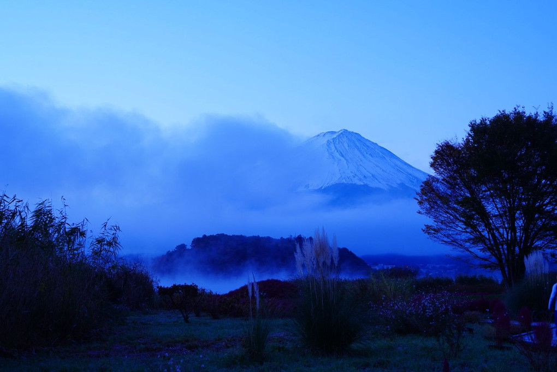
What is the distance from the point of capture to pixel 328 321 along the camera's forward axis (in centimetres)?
659

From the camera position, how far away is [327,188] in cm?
3794

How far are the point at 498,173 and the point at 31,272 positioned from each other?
14559 mm

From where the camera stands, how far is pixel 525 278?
11977mm

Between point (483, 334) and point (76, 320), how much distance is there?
7.04m

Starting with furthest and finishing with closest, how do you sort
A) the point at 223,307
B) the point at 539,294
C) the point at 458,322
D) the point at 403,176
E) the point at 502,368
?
the point at 403,176 → the point at 223,307 → the point at 539,294 → the point at 458,322 → the point at 502,368

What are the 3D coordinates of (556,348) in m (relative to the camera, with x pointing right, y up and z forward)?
(3.27, -1.92, 5.85)

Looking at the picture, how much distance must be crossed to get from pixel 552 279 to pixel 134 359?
962 centimetres

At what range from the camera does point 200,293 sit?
1383 centimetres

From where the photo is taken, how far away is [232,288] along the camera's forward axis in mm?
17875

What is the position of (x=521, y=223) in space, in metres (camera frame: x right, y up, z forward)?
(8.44, -1.29, 17.28)

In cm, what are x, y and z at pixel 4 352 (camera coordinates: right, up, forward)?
(-364, -220, 659)

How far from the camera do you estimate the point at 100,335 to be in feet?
28.8

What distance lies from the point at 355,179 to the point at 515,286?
24.8m

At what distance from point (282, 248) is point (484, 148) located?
13.1m

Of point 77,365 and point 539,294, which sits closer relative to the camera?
point 77,365

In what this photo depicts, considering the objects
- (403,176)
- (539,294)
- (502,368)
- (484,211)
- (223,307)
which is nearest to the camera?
(502,368)

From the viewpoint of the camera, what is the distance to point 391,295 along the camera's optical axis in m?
11.7

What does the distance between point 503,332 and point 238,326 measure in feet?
16.7

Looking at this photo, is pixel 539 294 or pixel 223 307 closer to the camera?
pixel 539 294

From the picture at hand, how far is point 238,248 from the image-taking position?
28469 millimetres

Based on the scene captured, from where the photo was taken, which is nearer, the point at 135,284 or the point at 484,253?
the point at 135,284

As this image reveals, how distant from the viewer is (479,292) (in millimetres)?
17844
